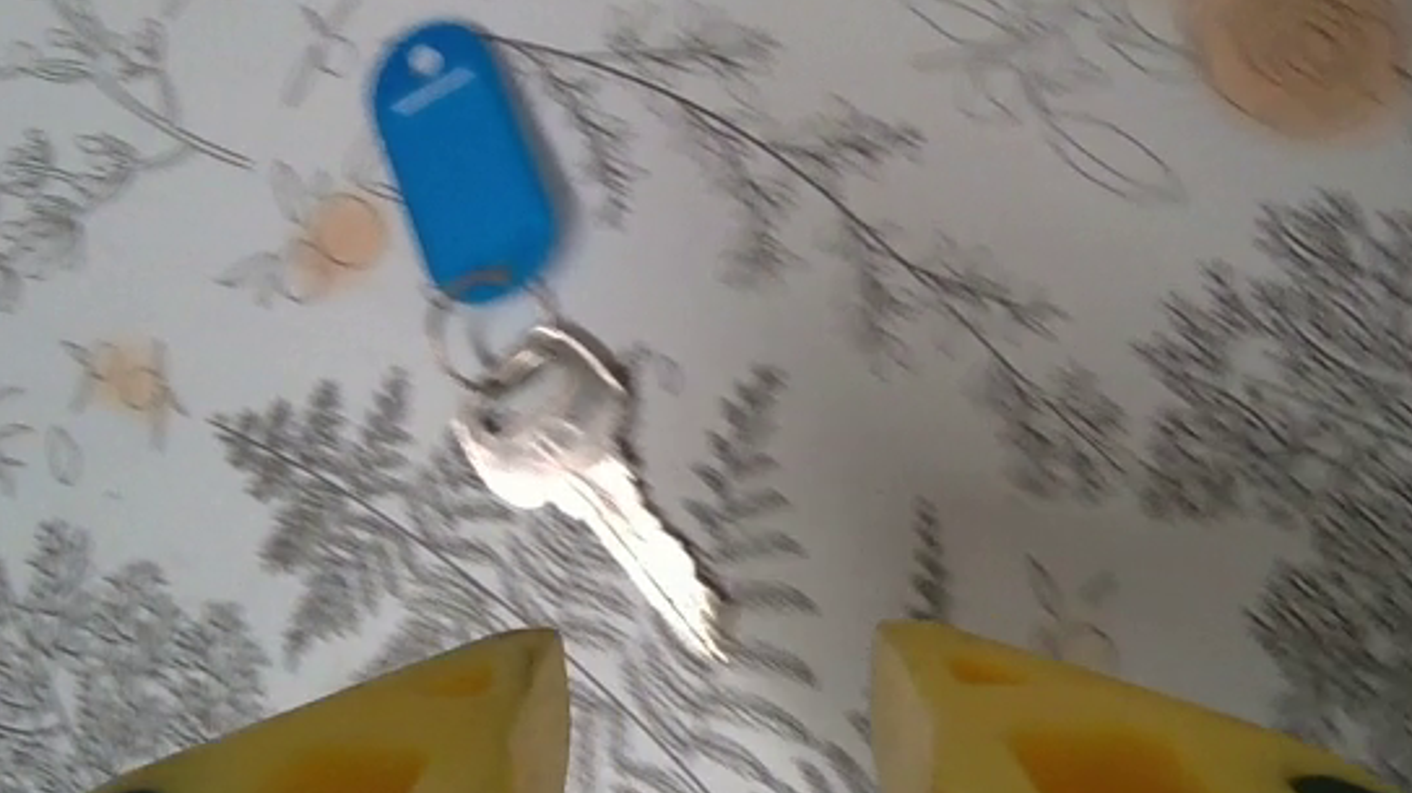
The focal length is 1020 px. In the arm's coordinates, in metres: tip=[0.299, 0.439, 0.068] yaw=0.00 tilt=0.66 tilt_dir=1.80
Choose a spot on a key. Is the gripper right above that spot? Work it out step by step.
Key: pixel (549, 440)
Where the gripper would land: (779, 610)
Error right in the picture ~ -0.034 m
Error up in the picture ~ 0.025 m
Picture right, in the arm's axes = (cos(yaw), sin(yaw)) = (cos(0.00), sin(0.00)) = (1.000, 0.000)
Picture up, in the arm's axes = (-sin(yaw), cos(yaw)) = (0.000, 1.000)
Move = error right * picture right + error up * picture up = -0.034 * (1.000, 0.000) + 0.025 * (0.000, 1.000) = (-0.034, 0.025) m
Target = tip + move = (0.299, 0.439) + (-0.034, 0.025) = (0.265, 0.464) m
Distance to move = sqrt((-0.034)**2 + 0.025**2) = 0.042 m
Lined up (within 0.02 m)? 0.042 >= 0.02, so no
